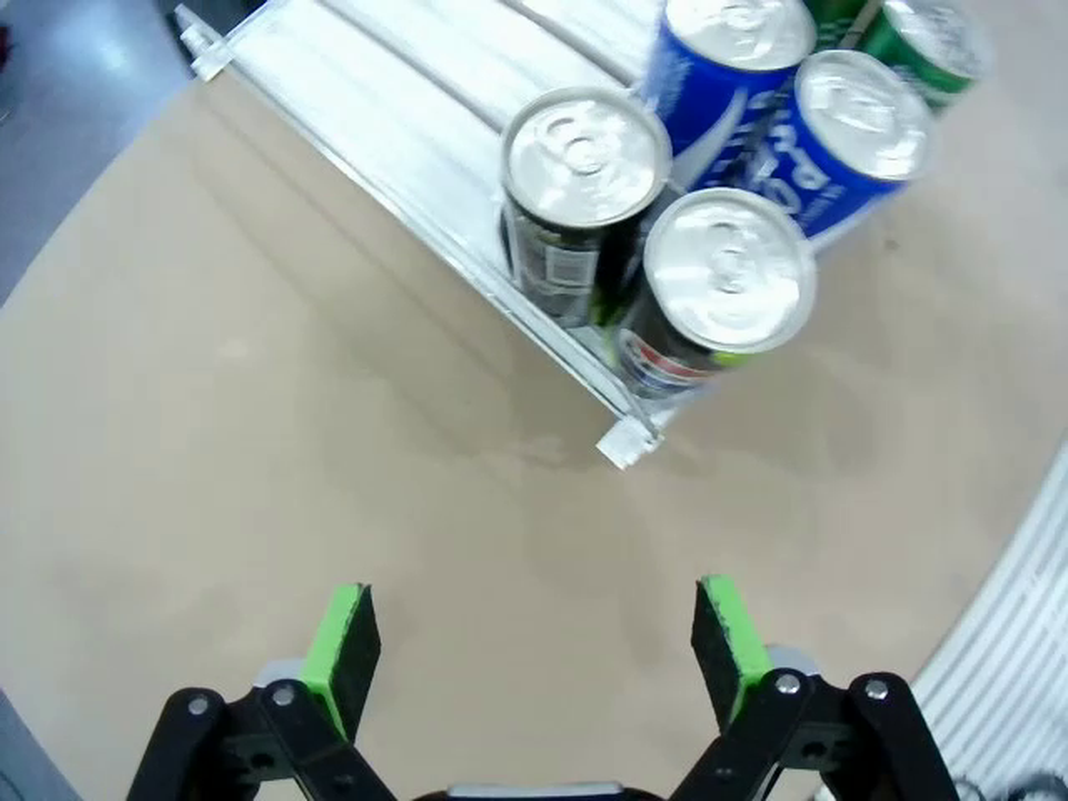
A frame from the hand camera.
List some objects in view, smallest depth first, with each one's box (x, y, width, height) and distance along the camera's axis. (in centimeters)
blue soda can: [736, 50, 197, 189], 15.6 cm
green soda can: [858, 0, 135, 113], 16.3 cm
blue soda can: [637, 0, 179, 190], 16.5 cm
black soda can: [614, 189, 202, 210], 17.0 cm
black soda can: [502, 88, 169, 239], 17.4 cm
white ribbed object: [179, 0, 500, 467], 30.5 cm

